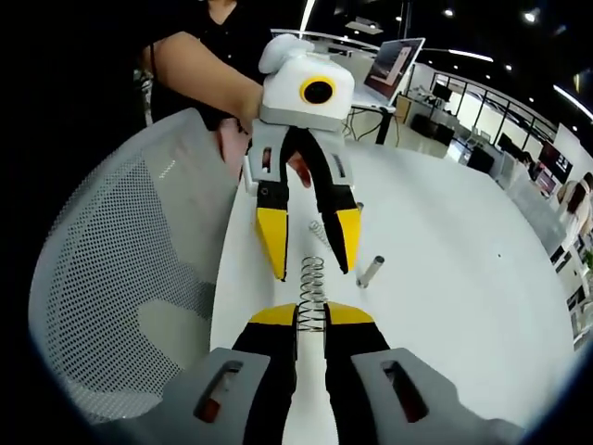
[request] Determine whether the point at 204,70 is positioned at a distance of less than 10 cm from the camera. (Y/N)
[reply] N
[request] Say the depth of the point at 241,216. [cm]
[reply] 30.3 cm
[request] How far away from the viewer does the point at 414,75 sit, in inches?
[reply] 141.6 in
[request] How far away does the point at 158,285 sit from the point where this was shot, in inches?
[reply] 6.4 in
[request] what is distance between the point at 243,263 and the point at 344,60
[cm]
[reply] 525.2 cm
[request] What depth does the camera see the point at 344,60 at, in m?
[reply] 3.553 m
